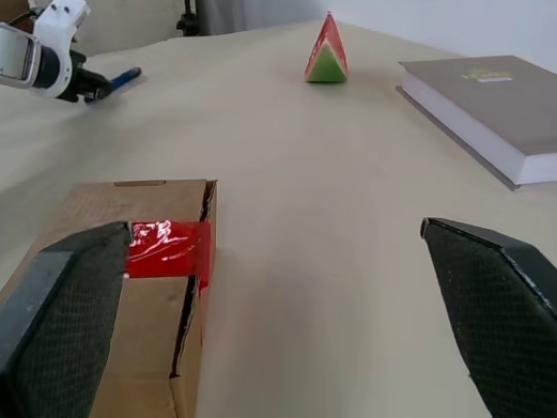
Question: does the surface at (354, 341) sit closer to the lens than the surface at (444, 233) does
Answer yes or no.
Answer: no

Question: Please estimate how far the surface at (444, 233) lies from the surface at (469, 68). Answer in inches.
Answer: approx. 20.6 inches

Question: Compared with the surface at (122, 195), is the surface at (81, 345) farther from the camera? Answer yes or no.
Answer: no

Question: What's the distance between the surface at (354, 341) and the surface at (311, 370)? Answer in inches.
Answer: approx. 1.2 inches

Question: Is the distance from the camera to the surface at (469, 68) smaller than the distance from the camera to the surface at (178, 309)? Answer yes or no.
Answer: no

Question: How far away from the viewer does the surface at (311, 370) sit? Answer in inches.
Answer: approx. 8.7 inches

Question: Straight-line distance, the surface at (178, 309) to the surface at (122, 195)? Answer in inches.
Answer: approx. 4.1 inches

